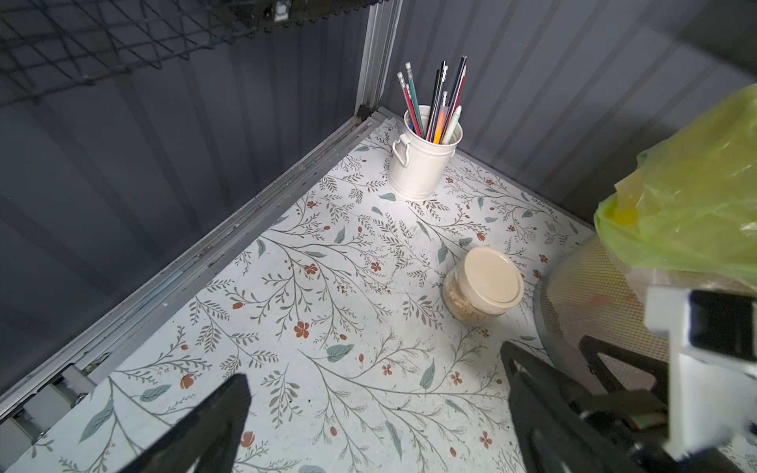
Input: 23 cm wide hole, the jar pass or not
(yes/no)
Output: yes
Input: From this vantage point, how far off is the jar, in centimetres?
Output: 31.3 cm
